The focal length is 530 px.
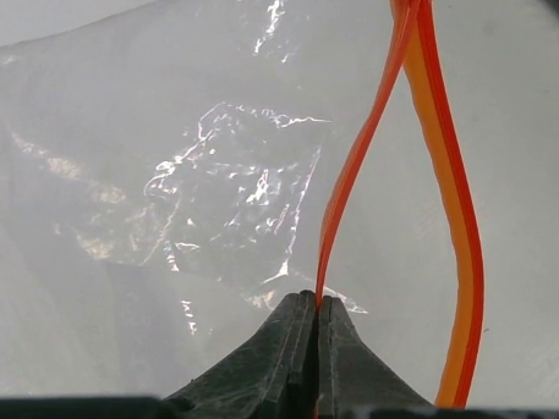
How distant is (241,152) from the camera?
0.40 m

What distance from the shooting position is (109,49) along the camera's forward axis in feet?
1.42

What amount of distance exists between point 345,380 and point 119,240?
303 mm

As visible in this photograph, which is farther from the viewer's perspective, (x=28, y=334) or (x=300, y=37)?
(x=300, y=37)

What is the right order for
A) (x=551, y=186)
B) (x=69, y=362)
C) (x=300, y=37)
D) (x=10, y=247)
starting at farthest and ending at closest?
(x=300, y=37)
(x=551, y=186)
(x=10, y=247)
(x=69, y=362)

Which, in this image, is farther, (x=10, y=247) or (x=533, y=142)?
(x=533, y=142)

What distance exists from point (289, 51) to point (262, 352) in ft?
1.24

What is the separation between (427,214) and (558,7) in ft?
0.91

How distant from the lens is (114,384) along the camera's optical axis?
328 mm

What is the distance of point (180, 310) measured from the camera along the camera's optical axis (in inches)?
13.63

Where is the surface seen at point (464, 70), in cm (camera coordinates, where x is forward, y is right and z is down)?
(45.9, 16.2, -12.2)

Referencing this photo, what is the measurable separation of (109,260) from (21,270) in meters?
0.06

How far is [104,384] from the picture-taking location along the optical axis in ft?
1.08

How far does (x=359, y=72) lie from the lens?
436 mm

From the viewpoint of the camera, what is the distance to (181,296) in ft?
1.15

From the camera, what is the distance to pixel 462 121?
17.11 inches

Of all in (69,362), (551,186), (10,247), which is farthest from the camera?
(551,186)

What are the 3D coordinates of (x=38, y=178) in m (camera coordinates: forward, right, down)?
(0.377, -0.161, -0.020)

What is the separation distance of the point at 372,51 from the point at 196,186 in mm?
188

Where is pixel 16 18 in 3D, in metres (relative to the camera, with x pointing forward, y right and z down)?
(0.451, -0.206, -0.150)

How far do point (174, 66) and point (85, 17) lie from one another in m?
0.09

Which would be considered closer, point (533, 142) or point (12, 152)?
point (12, 152)

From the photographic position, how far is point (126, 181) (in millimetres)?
383
